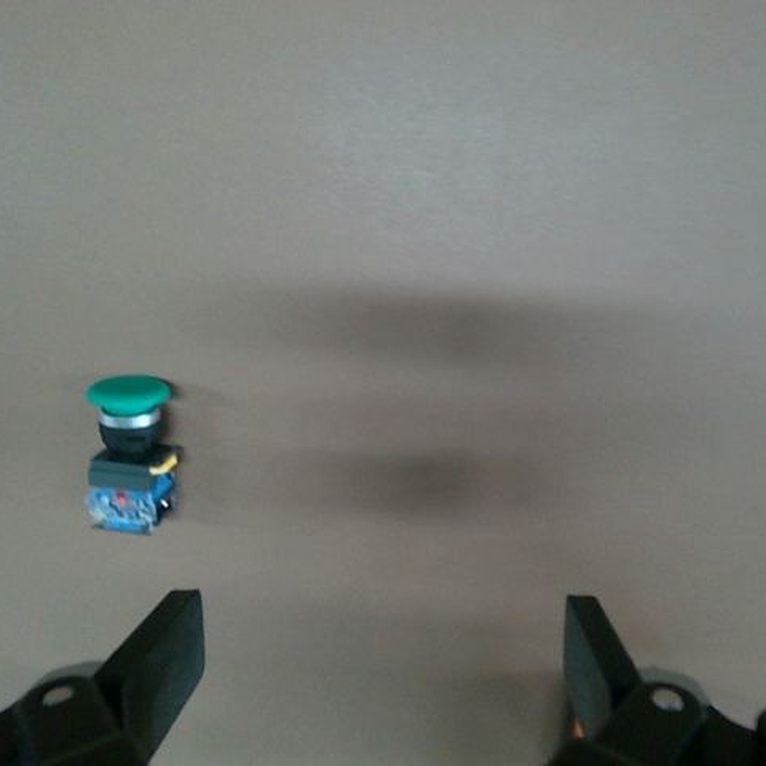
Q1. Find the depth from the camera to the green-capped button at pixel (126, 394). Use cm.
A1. 30.4

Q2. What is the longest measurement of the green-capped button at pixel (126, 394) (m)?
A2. 0.039

